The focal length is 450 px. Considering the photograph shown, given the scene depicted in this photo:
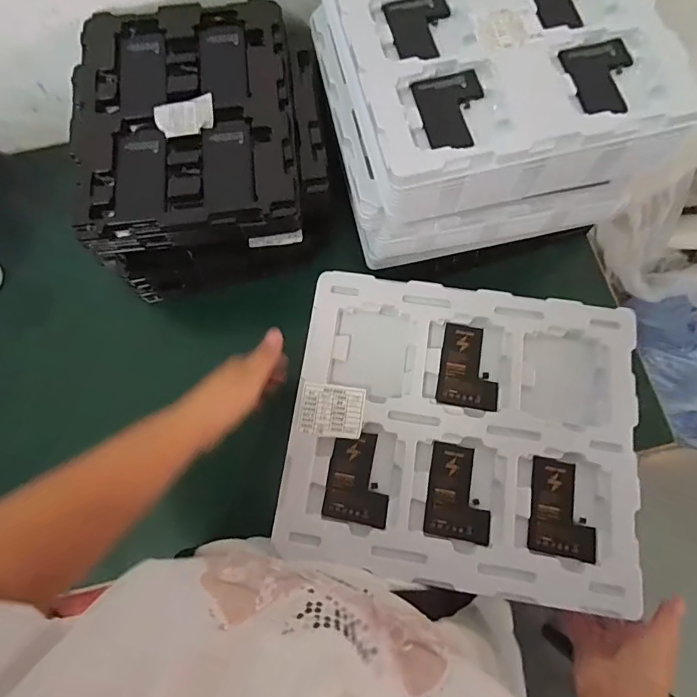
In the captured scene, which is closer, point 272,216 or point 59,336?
point 272,216

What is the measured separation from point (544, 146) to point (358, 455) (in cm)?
31.5

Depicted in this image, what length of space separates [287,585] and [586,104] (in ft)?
1.428

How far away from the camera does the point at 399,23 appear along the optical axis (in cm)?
41.9

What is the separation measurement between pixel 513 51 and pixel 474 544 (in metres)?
0.439

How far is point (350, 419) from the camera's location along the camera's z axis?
16.51 inches

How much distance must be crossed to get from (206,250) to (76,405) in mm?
280

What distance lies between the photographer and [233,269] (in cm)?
53.6

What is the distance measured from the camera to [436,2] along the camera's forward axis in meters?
0.424

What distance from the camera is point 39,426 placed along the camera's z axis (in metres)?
0.547

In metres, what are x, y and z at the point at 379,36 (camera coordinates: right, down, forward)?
(0.028, -0.285, 0.407)

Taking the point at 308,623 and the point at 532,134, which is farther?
the point at 532,134

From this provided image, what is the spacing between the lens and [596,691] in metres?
0.362

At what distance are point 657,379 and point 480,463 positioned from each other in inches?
28.20

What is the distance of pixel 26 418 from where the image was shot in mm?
534

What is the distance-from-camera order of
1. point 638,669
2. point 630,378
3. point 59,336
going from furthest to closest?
point 59,336
point 630,378
point 638,669

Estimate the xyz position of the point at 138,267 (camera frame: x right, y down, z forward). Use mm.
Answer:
(-240, -92, 509)

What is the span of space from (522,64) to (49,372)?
60.4cm

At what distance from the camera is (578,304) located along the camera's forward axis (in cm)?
44.0

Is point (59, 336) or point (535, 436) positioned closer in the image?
point (535, 436)

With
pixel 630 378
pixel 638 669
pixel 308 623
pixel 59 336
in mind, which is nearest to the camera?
pixel 308 623

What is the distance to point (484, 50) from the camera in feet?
1.309

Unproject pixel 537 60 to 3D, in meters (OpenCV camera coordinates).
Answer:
(0.166, -0.254, 0.393)
